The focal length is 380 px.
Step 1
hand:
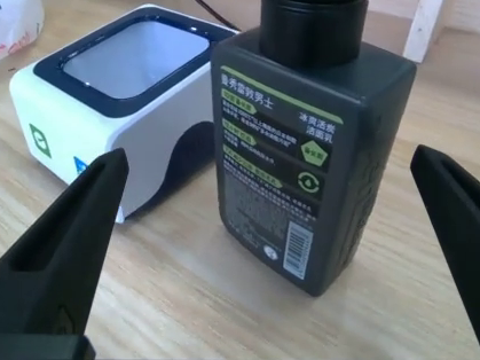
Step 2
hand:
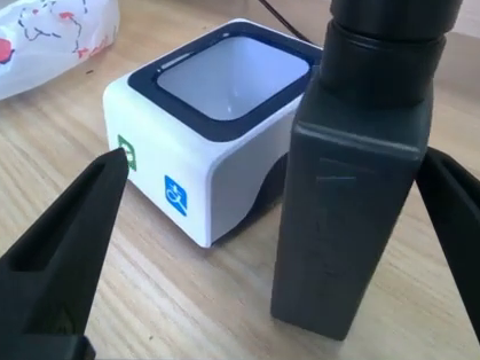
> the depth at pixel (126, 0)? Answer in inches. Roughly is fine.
19
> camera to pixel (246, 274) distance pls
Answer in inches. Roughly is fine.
7
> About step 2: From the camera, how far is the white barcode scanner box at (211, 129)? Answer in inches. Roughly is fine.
7
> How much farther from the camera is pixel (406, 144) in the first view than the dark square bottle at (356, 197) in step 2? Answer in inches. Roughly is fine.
6
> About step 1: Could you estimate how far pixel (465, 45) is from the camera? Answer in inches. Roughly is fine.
14
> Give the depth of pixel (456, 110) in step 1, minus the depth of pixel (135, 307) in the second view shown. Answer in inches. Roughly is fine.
4
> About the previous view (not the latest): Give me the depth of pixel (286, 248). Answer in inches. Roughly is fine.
6
